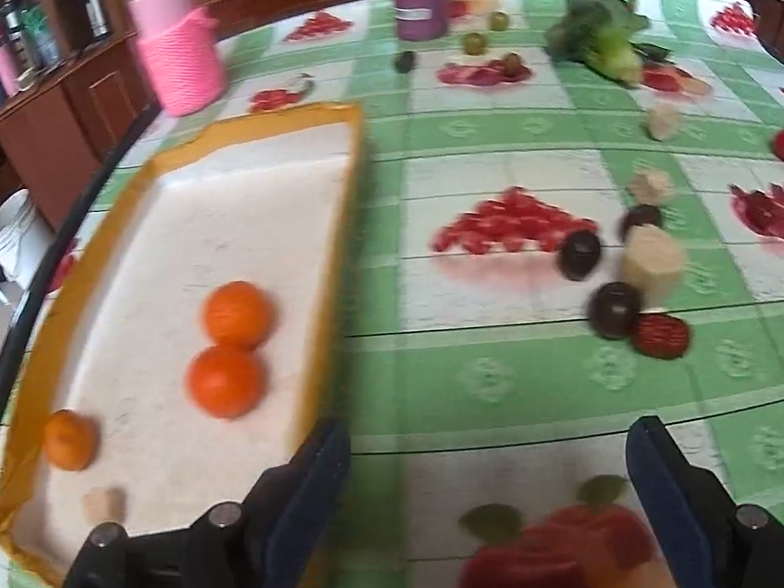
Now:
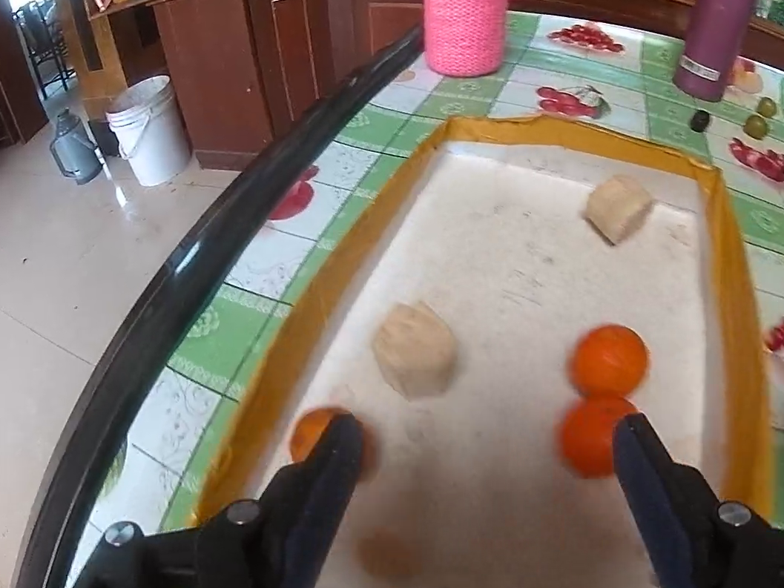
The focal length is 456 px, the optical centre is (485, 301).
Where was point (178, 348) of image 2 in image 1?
[8, 408]
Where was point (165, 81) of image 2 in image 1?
[25, 194]
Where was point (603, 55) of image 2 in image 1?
[331, 38]
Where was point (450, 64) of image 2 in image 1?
[178, 105]
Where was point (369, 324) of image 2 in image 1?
[98, 345]
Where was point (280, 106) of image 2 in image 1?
hidden
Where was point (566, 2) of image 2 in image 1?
out of view
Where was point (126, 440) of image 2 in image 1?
out of view
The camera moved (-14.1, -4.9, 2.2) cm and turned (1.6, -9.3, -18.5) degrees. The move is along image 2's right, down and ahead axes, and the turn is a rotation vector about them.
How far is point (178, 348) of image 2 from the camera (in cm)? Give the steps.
In image 1: (8, 408)
Lens distortion: too large to triangulate
Depth by eye ≈ 20.1 cm
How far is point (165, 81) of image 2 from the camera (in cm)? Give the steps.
In image 1: (25, 194)
Lens distortion: too large to triangulate
Depth by eye ≈ 128.7 cm
